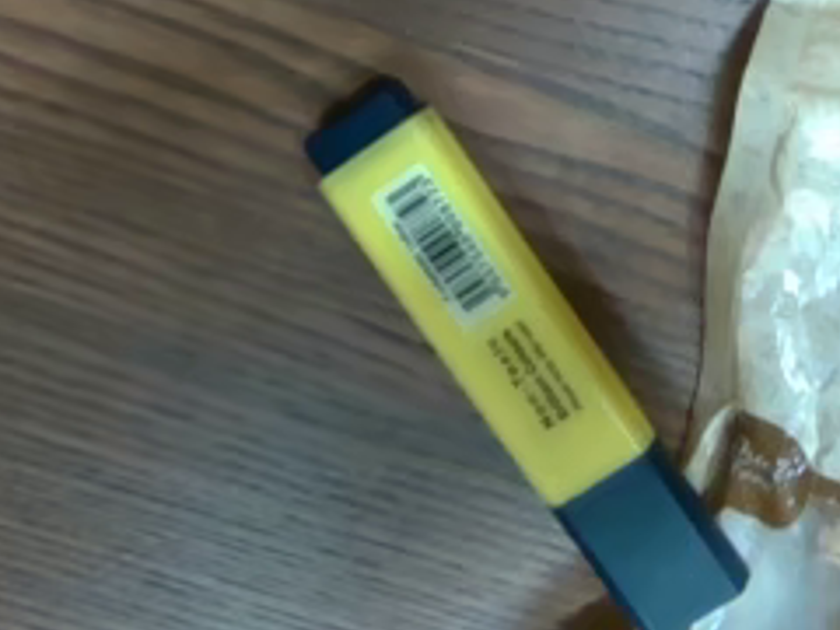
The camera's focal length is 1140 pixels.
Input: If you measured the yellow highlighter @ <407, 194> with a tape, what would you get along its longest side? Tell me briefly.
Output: The maximum extent of the yellow highlighter @ <407, 194> is roughly 0.116m.
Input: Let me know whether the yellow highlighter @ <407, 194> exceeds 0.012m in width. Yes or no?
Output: Yes
